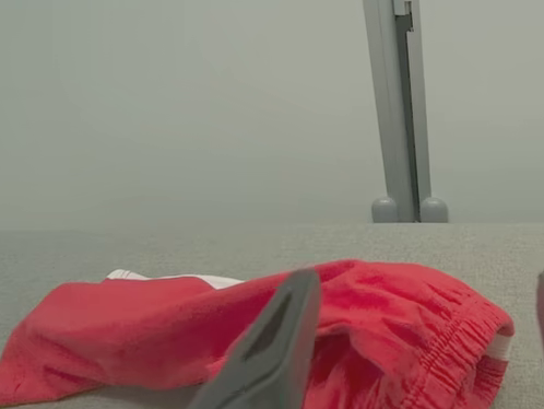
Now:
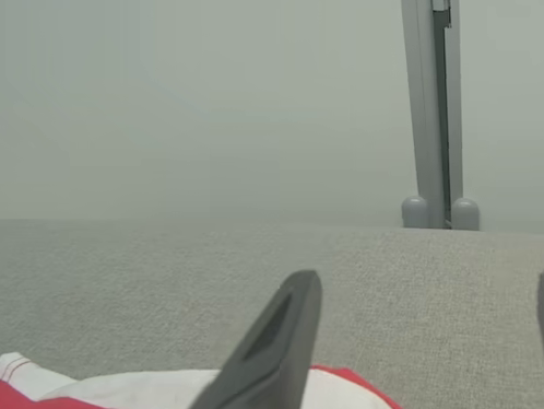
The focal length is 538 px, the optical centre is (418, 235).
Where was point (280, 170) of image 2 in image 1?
[249, 175]
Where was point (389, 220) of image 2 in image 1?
[358, 217]
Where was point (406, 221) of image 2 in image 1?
[376, 218]
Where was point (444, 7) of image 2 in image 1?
[405, 11]
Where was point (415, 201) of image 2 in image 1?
[384, 202]
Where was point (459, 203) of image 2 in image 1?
[427, 202]
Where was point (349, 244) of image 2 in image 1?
[323, 238]
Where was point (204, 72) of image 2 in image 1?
[169, 80]
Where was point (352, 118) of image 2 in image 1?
[319, 122]
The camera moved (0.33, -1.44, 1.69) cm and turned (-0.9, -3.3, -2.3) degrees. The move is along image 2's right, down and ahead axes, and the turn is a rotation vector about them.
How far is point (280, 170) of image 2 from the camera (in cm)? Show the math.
Same point in image 1: (249, 175)
Lens distortion: small
Without the rotation = (249, 175) rotated by (0.9, 3.3, 2.3) degrees = (285, 161)
Parallax in y = 161 - 170 = -9 px, too small to triangulate
Estimated depth ≈ 80.1 cm
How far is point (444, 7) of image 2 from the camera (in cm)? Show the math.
Same point in image 1: (405, 11)
Lens distortion: small
Without the rotation = (405, 11) rotated by (0.9, 3.3, 2.3) degrees = (445, 1)
Parallax in y = 1 - 7 = -6 px, too small to triangulate
Estimated depth ≈ 64.3 cm
